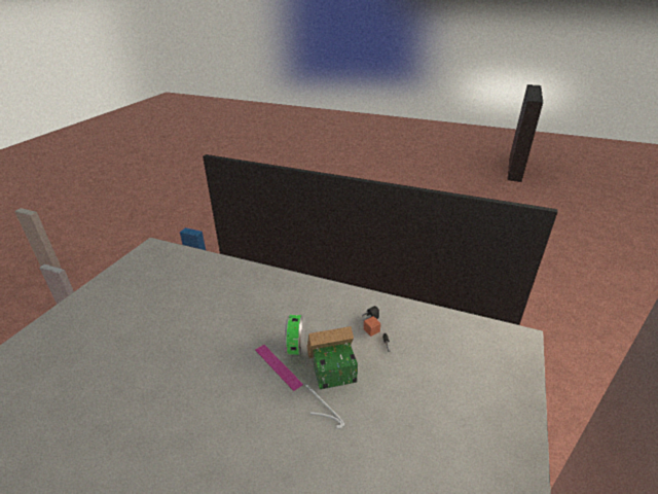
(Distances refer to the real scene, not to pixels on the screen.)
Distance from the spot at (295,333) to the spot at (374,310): 9 in
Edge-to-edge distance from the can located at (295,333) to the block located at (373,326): 5 in
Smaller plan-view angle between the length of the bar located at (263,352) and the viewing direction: 40°
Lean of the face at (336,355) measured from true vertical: 90°
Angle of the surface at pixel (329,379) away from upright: 0°
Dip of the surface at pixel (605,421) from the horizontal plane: 90°
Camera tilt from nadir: 56°
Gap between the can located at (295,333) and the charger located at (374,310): 6 in
